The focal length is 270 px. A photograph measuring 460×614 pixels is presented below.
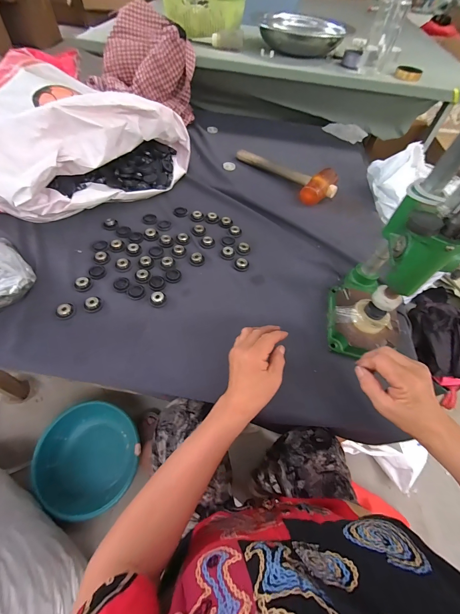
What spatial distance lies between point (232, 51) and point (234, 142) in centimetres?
24.2

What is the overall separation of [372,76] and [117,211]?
797 millimetres

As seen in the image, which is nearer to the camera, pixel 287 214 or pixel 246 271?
pixel 246 271

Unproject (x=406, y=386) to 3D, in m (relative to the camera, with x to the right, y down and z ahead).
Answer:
(0.203, 0.091, 0.327)

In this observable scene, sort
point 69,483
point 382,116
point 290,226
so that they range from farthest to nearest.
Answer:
1. point 382,116
2. point 69,483
3. point 290,226

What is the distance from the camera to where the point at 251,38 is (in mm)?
799

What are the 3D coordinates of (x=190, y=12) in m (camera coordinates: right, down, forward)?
(-0.114, -0.841, 0.757)

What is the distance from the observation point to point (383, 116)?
905 mm

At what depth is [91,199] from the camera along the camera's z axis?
1.867 ft

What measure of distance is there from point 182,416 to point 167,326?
0.15 meters

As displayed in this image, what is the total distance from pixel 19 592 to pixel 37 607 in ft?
0.15

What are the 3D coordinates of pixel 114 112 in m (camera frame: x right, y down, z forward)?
(-0.240, -0.401, 0.548)

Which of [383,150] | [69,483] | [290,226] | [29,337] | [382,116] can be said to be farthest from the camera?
[383,150]

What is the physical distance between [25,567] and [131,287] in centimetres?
53.9

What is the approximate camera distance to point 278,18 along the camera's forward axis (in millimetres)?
824

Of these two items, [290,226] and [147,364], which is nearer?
[147,364]

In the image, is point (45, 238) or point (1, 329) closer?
point (1, 329)

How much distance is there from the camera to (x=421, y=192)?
0.40m

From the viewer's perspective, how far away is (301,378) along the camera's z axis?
457 millimetres

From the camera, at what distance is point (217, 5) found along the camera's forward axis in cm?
76.6

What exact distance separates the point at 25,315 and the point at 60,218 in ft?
0.83

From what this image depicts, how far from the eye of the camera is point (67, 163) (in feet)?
1.71

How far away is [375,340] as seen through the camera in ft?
1.60
